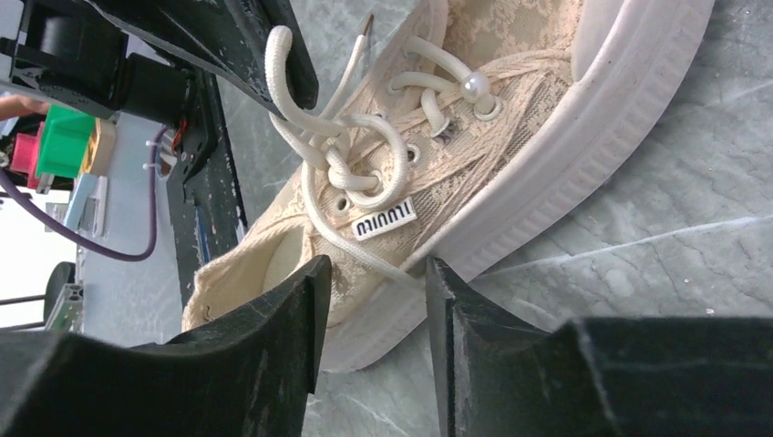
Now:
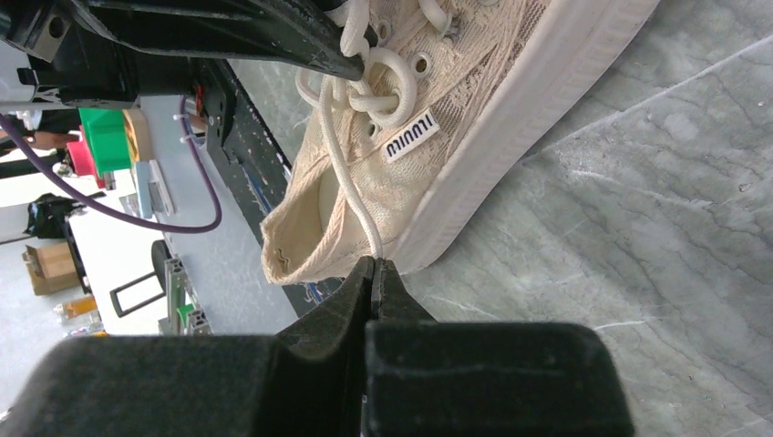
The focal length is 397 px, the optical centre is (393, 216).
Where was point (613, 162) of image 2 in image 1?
[555, 300]
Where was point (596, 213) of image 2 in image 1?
hidden
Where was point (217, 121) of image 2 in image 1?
[189, 159]
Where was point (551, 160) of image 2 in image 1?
[499, 284]
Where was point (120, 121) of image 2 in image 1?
[88, 130]
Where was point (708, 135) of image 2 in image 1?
[642, 297]
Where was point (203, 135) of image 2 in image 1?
[169, 167]
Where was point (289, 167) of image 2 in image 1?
[244, 223]
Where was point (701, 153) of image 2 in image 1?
[634, 312]
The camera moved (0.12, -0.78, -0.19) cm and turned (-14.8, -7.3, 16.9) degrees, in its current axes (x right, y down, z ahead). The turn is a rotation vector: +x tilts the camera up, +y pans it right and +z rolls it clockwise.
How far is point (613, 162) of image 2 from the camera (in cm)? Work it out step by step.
In image 1: (555, 300)
Lens distortion: small
With the camera's turn undone = (555, 300) rotated by (14.8, 7.3, -16.9) degrees = (619, 138)
Disparity in y = 138 − 162 = -24 px
Pixels from centre = 138 − 216 = -78 px
Depth = (focal length × move down − pixels from centre × move ahead) ÷ disparity = (397 × (-0.78) − (-78) × (-0.19)) ÷ (-24) = (-309.66 − 14.82) ÷ (-24) = -324.48 ÷ (-24) = 13.5 cm
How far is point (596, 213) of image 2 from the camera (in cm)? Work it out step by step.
In image 1: hidden, so can't triangulate
Estimated depth ≈ 15.3 cm
